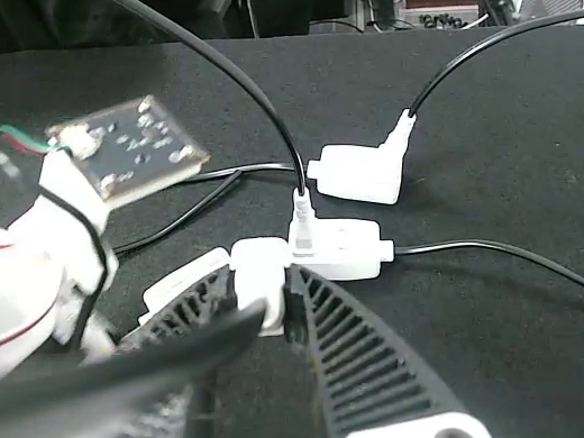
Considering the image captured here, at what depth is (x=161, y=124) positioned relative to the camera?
0.584ft

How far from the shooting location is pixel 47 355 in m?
0.182

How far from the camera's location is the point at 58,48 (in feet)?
1.421

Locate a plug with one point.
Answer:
(300, 221)

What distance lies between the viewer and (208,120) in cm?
36.3

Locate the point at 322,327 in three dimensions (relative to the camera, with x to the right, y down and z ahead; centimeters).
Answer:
(0.6, 2.3, 10.6)

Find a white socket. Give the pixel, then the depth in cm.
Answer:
[332, 248], 26.1 cm

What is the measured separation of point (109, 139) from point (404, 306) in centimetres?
16.3

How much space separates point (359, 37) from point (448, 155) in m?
0.142

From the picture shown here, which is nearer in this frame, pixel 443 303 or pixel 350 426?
pixel 350 426

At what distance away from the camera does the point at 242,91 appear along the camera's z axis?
0.378 meters

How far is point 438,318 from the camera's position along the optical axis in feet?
0.832

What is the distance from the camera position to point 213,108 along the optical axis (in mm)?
370

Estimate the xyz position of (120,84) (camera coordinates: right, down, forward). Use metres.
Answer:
(-0.133, -0.104, 0.397)

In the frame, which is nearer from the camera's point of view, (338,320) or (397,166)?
(338,320)

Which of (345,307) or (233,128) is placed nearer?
(345,307)

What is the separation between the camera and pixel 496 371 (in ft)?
0.772

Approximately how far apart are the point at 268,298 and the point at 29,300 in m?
0.091

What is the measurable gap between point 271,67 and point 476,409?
27.8 centimetres
